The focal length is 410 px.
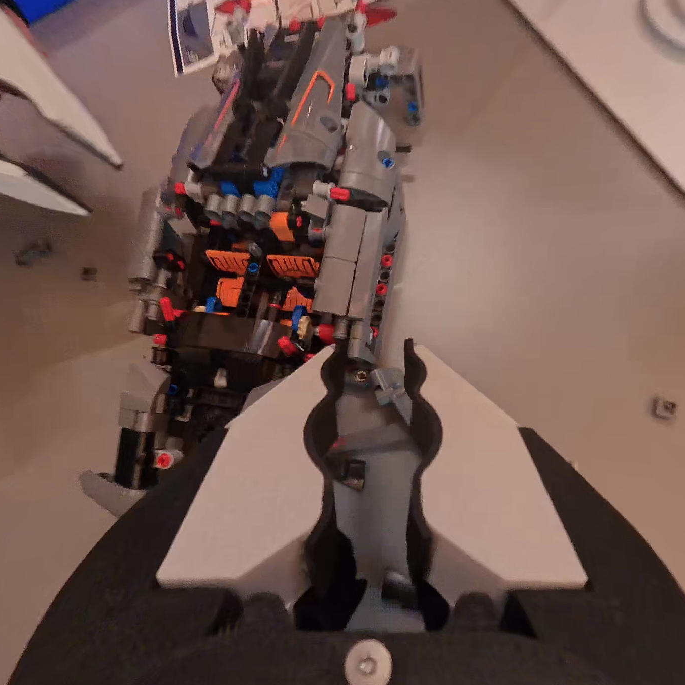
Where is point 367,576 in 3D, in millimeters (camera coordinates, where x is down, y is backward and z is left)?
(107, -172, -12)

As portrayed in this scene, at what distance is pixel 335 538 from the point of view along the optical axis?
17.7 centimetres

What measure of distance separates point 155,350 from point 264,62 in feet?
0.49

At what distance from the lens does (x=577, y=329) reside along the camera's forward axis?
186 mm

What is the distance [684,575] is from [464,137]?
0.783ft

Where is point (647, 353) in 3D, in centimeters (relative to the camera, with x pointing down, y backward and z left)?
(0.6, -17.4, -13.9)

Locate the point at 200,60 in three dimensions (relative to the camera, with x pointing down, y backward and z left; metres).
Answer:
(-0.194, -0.319, 0.098)

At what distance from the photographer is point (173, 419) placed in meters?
0.18

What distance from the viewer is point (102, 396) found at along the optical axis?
242mm

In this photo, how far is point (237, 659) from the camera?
0.154 feet

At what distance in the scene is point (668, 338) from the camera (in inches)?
6.87

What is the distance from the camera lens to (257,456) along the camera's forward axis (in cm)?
8.5

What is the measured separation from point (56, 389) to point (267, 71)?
0.21 metres

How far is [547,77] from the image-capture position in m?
0.24

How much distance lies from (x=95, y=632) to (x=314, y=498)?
36 millimetres

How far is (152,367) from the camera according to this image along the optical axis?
184 millimetres

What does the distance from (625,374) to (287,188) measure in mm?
174

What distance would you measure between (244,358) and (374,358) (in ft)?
0.19

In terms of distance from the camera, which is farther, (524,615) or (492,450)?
(492,450)
